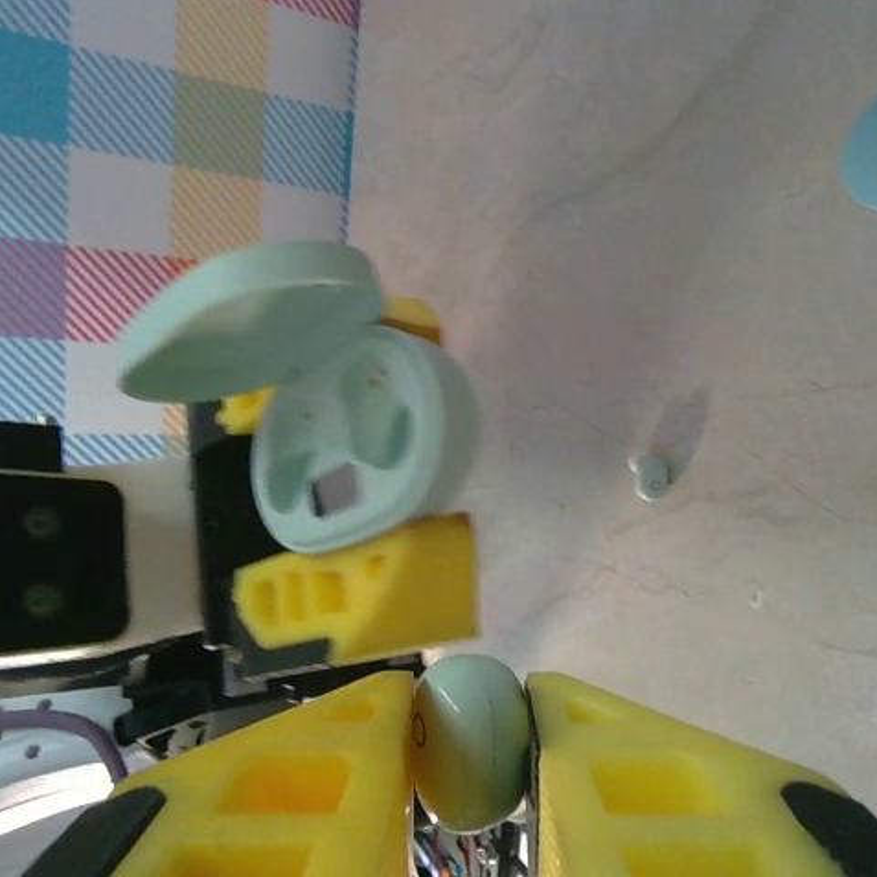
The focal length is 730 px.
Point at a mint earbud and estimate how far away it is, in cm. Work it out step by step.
Location: (471, 741)
Edges: (470, 655), (470, 833)
Size in pixels = 833 - 655 = 178 px
Real size ≈ 2.0 cm
Depth = focal length · real size / size in pixels = 730 · 2.0 / 178 = 8.2 cm
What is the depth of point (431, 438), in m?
0.129
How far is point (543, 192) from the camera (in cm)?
44.0
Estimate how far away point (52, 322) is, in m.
0.659
